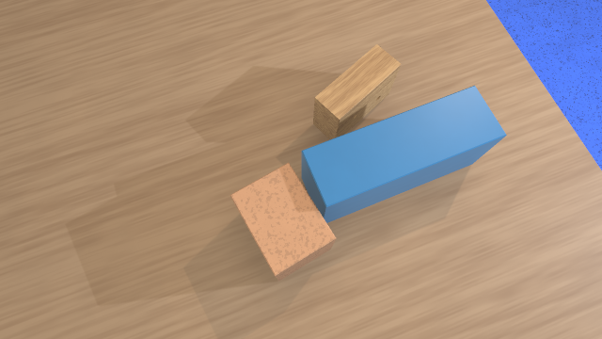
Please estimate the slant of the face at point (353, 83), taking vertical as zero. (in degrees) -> 90
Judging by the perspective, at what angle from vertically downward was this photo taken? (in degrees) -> 20
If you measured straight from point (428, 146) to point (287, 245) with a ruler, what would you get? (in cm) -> 13.4
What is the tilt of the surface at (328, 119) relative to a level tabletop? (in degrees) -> 90
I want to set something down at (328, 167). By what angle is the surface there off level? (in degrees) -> 0
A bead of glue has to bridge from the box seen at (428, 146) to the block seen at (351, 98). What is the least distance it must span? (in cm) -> 2.0
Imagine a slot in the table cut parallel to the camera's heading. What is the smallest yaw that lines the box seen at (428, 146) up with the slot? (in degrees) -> 68
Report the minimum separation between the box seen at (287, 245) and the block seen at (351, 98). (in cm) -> 5.9
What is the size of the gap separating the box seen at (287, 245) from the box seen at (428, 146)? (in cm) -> 0.5
